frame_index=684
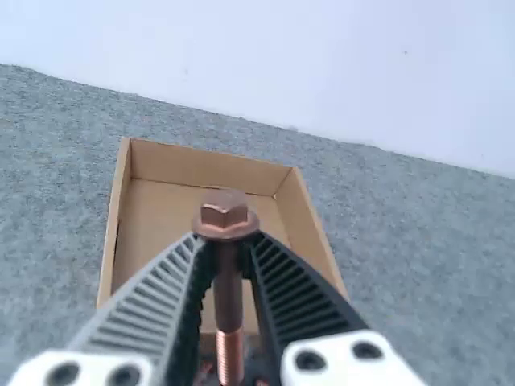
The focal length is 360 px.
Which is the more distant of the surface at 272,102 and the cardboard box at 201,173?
surface at 272,102
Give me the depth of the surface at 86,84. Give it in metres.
0.440
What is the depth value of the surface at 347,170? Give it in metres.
0.522
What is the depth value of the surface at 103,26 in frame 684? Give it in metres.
0.411
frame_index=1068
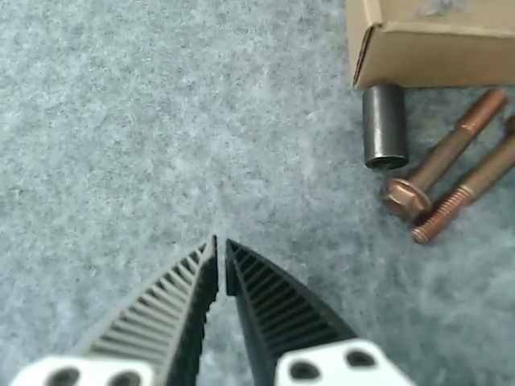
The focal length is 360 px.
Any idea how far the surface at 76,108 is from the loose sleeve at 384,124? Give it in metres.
0.150
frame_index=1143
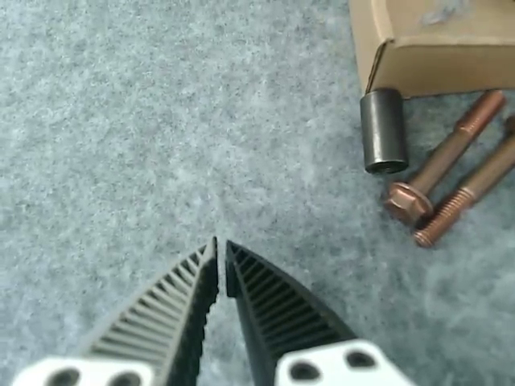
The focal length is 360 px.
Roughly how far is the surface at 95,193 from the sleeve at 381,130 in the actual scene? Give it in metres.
0.136
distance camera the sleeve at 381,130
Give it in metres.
0.154
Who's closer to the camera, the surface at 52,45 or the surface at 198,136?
surface at 198,136
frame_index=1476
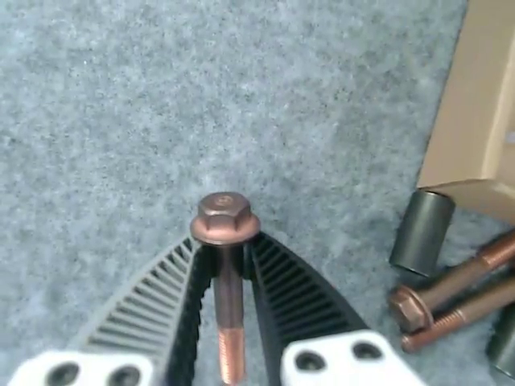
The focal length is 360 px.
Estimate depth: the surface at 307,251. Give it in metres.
0.160
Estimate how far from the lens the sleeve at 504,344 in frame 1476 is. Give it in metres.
0.157
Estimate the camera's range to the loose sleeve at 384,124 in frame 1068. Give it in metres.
0.152
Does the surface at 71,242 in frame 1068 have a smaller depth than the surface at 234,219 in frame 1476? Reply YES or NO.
NO.
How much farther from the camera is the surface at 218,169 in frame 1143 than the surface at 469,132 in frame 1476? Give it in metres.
0.028
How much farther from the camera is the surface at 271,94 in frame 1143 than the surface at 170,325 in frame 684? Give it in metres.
0.093
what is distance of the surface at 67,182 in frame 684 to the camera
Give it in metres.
0.308
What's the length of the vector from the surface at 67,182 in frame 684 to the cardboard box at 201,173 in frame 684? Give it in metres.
0.119
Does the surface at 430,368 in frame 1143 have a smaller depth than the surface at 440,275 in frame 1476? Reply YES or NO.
YES.
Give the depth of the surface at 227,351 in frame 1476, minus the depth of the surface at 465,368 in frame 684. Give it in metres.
-0.205
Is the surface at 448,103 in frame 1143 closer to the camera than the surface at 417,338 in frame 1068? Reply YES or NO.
NO.
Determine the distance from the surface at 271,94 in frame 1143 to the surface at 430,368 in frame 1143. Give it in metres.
0.136
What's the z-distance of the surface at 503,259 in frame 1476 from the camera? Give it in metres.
0.161
